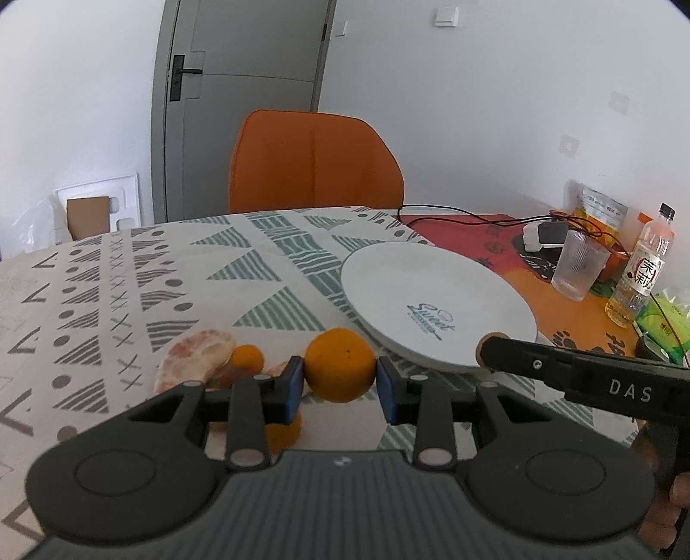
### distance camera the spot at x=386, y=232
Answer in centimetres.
49.3 cm

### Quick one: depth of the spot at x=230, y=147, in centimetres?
146.4 cm

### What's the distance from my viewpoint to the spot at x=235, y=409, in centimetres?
7.8 cm

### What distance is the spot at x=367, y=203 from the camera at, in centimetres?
83.5 cm

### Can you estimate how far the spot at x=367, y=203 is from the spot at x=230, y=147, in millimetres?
1024 mm

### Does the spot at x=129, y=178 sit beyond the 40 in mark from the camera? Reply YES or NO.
YES

